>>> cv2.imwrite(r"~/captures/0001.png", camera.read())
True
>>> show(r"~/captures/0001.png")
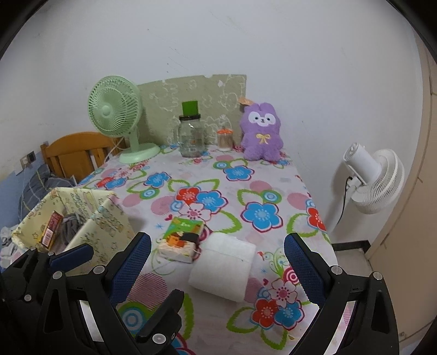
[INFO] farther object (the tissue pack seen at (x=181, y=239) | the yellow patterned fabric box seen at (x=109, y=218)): The tissue pack
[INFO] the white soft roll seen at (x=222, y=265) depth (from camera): 20 cm
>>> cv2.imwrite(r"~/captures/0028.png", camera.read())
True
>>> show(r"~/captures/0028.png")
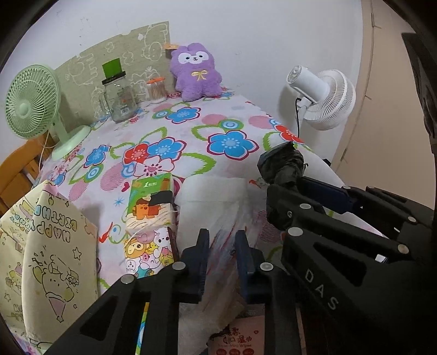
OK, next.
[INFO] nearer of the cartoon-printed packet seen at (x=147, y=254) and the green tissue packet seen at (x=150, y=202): The cartoon-printed packet
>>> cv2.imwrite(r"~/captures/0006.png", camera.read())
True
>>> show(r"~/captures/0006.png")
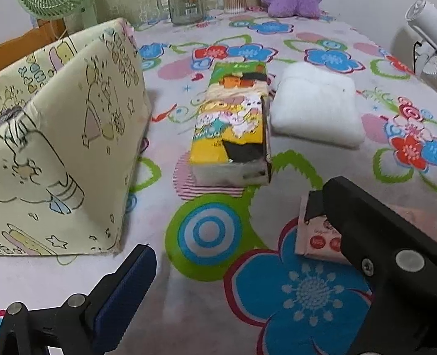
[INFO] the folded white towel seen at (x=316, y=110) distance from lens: 17 cm
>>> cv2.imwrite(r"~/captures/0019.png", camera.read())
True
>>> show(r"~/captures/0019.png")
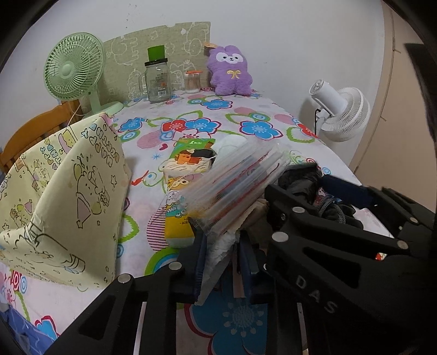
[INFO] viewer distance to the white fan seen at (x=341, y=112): 50 cm
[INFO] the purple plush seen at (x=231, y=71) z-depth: 42 cm
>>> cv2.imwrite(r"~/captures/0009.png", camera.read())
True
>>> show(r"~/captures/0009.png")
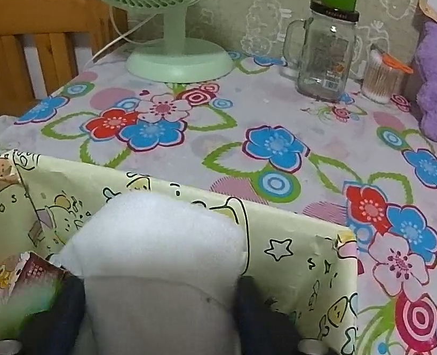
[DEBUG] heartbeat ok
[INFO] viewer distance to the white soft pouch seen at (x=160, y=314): 11 cm
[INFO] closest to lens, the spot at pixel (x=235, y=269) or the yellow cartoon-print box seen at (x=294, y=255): The spot at pixel (x=235, y=269)
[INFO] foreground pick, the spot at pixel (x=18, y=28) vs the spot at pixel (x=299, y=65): The spot at pixel (x=299, y=65)
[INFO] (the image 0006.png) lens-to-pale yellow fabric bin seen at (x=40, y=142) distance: 8 cm
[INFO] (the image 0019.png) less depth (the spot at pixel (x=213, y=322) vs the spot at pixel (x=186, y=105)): The spot at pixel (x=213, y=322)
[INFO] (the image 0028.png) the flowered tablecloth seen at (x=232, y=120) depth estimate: 32 cm
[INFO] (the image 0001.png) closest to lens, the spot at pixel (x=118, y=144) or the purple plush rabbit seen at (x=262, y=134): The purple plush rabbit seen at (x=262, y=134)
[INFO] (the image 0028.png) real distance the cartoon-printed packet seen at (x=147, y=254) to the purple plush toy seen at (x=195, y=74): 45 cm
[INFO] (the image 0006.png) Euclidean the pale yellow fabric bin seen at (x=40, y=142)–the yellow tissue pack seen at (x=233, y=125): 12 cm
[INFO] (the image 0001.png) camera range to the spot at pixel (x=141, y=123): 65 cm
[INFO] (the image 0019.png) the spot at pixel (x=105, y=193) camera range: 13 cm
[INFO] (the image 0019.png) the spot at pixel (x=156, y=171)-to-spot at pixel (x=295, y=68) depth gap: 32 cm
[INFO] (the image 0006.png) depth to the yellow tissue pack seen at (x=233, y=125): 17 cm
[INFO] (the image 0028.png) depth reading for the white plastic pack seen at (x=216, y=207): 15 cm
